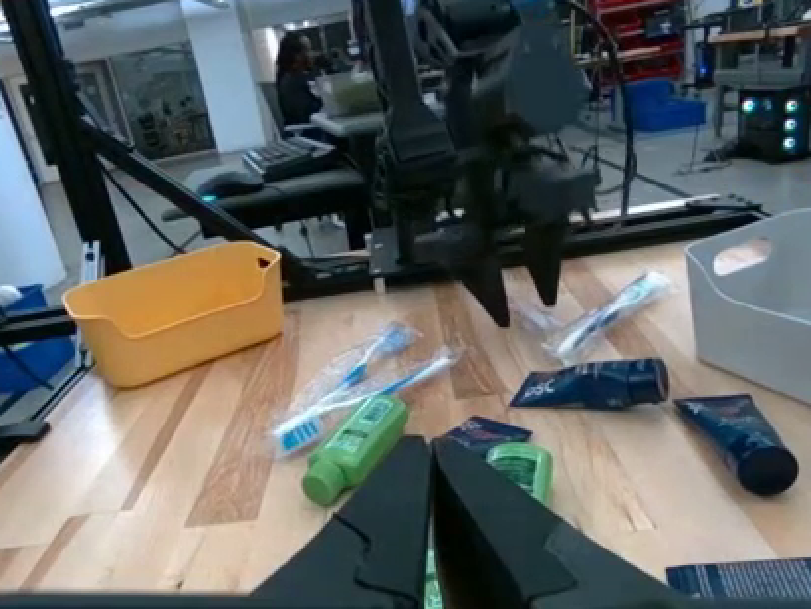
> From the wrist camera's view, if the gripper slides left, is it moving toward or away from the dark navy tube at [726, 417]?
away from
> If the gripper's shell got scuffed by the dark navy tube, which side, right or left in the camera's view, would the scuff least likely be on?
left
